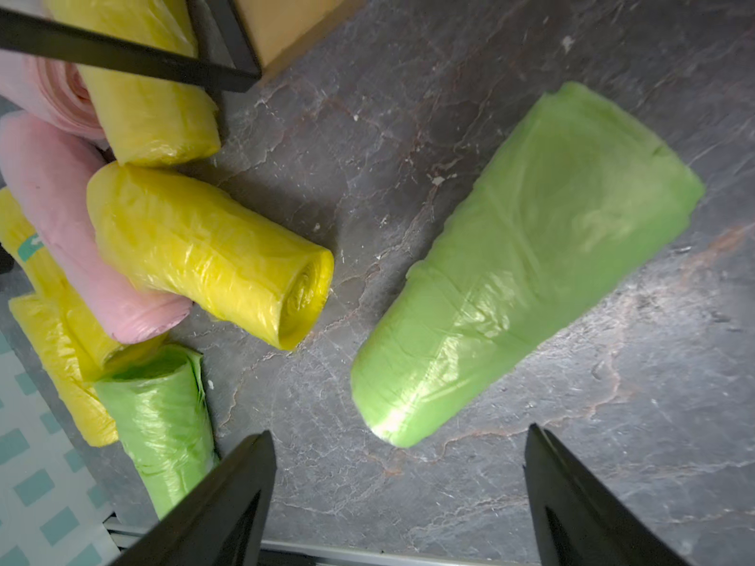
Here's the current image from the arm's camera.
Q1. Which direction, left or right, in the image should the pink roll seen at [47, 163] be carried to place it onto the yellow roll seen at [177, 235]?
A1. right

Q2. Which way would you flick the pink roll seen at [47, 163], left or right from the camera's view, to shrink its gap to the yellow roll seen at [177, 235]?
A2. right

